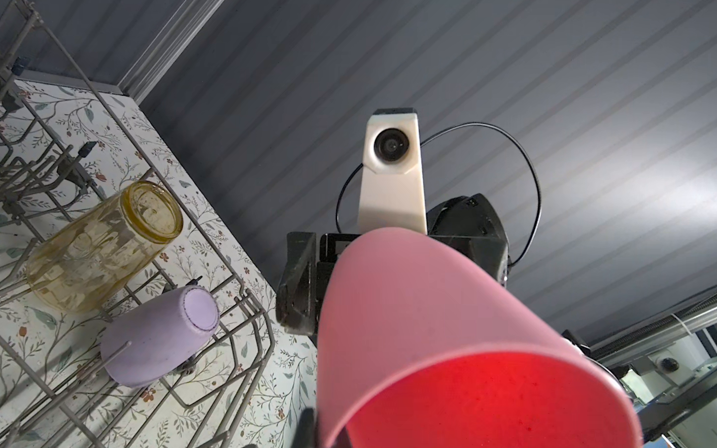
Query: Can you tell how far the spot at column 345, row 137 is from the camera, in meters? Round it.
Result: 0.69 m.
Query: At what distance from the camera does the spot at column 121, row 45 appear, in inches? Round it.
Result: 23 in.
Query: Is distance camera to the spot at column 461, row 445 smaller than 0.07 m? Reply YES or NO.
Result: NO.
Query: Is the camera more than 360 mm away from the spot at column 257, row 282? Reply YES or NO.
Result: YES.
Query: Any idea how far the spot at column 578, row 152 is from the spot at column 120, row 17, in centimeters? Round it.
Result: 85 cm.
